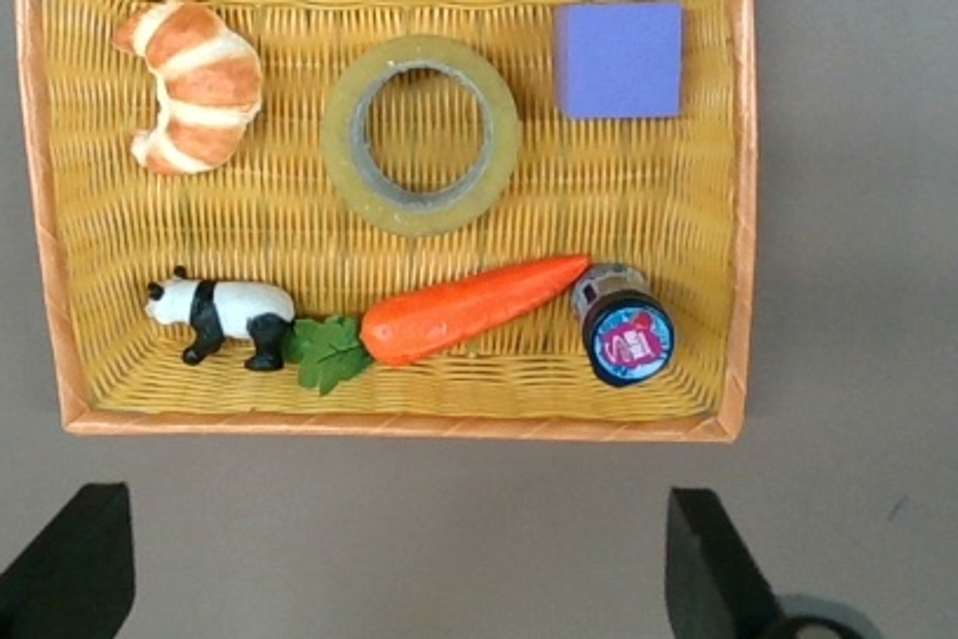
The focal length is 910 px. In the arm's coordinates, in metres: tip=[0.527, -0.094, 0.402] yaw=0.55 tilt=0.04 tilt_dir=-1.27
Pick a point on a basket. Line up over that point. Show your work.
Basket: at (653, 198)
Going straight down, the gripper lands at: (445, 227)
Gap right in the image ≈ 0.126 m
Gap up in the image ≈ 0.008 m
Image right, in the arm's axes = (cos(yaw), sin(yaw)) = (cos(0.55), sin(0.55)) = (0.853, 0.523)
Image up, in the arm's axes = (-sin(yaw), cos(yaw)) = (-0.523, 0.853)
Move = gap right × image right + gap up × image up = 0.126 × (0.853, 0.523) + 0.008 × (-0.523, 0.853) = (0.103, 0.073) m
Goal = tip + move = (0.527, -0.094) + (0.103, 0.073) = (0.630, -0.021) m
Distance to move = √(0.103² + 0.073²) = 0.126 m
Lined up before the move (within 0.02 m)? 0.126 ≥ 0.02, so no
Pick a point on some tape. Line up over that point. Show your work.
Tape: at (409, 212)
Going straight down, the gripper lands at: (445, 227)
Gap right in the image ≈ -0.020 m
Gap up in the image ≈ 0.010 m
Image right, in the arm's axes = (cos(yaw), sin(yaw)) = (cos(0.55), sin(0.55)) = (0.853, 0.523)
Image up, in the arm's axes = (-sin(yaw), cos(yaw)) = (-0.523, 0.853)
Move = gap right × image right + gap up × image up = -0.020 × (0.853, 0.523) + 0.010 × (-0.523, 0.853) = (-0.022, -0.002) m
Goal = tip + move = (0.527, -0.094) + (-0.022, -0.002) = (0.505, -0.096) m
Distance to move = √((-0.022)² + (-0.002)²) = 0.022 m
Lined up before the move (within 0.02 m)? 0.022 ≥ 0.02, so no
